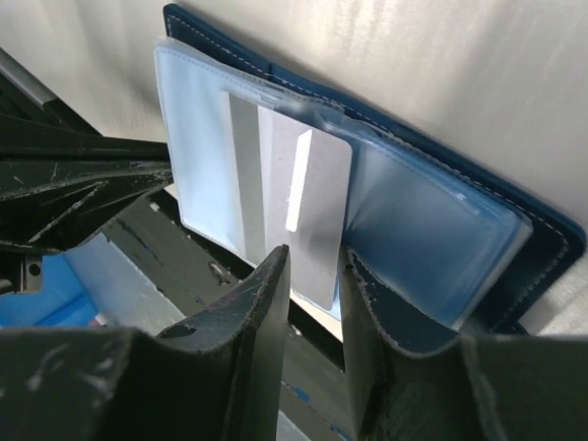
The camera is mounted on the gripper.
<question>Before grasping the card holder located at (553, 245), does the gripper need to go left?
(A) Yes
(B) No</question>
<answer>B</answer>
